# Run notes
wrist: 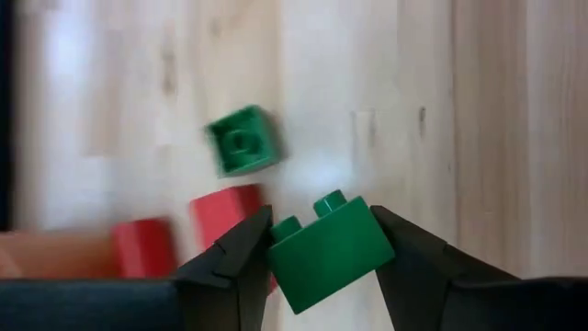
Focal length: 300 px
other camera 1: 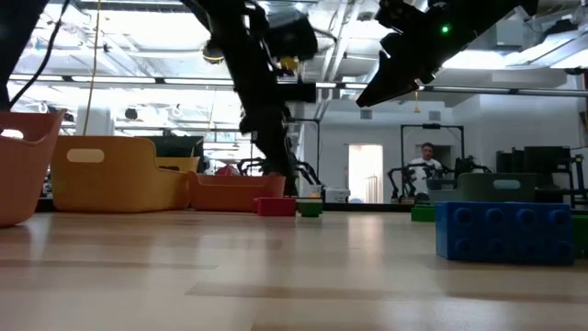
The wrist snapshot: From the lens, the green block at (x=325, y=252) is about 8.0 cm away.
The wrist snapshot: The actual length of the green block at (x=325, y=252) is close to 3.1 cm.
